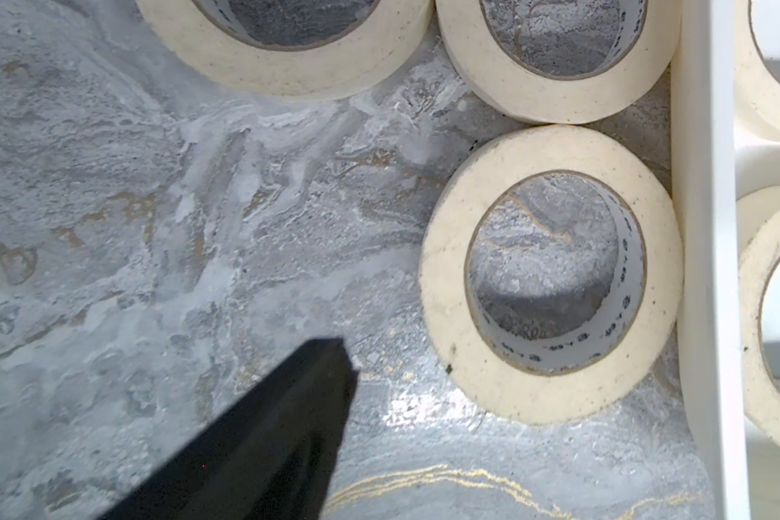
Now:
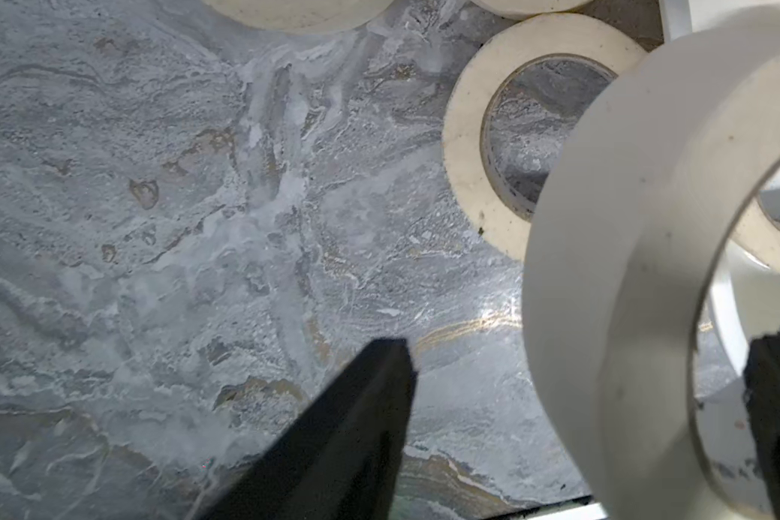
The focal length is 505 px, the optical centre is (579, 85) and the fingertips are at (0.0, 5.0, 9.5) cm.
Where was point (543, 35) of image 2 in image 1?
[554, 148]
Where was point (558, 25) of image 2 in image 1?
[571, 140]
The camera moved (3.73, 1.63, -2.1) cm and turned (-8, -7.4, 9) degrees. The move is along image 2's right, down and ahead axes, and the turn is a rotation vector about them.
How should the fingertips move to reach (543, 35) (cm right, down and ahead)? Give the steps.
Match in image 1: (554, 148)
Lens distortion: small
With the camera's turn undone = (554, 148) rotated by (8, 7.4, -9) degrees = (624, 75)
Disparity in x = 624 − 543 = 81 px
Pixels from centre = 624 − 579 = 45 px
Depth = (focal length × move right − pixels from centre × move ahead) ÷ disparity = (505 × 3.73 − 45 × (-2.1)) ÷ 81 = (1883.65 − (-94.5)) ÷ 81 = 1978.15 ÷ 81 = 24.4 cm
Right of the camera ≈ -1.7 cm
Down from the camera ≈ -2.2 cm
From the fingertips = (right, down, depth) − fingertips = (-1.7, -2.2, 24.4) − (0.0, 5.0, 9.5) = (-1.7, -7.2, 14.9) cm
Would closing now pinch that exact spot? no
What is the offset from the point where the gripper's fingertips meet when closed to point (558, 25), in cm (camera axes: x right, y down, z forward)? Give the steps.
Match in image 1: (571, 140)
Lens distortion: small
With the camera's turn undone = (571, 140) rotated by (8, 7.4, -9) degrees = (639, 65)
Disparity in x = 639 − 558 = 81 px
Pixels from centre = 639 − 579 = 60 px
Depth = (focal length × move right − pixels from centre × move ahead) ÷ disparity = (505 × 3.73 − 60 × (-2.1)) ÷ 81 = (1883.65 − (-126)) ÷ 81 = 2009.65 ÷ 81 = 24.8 cm
Right of the camera ≈ -1.0 cm
Down from the camera ≈ -2.7 cm
From the fingertips = (right, down, depth) − fingertips = (-1.0, -2.7, 24.8) − (0.0, 5.0, 9.5) = (-1.0, -7.7, 15.3) cm
Would closing now pinch that exact spot? no
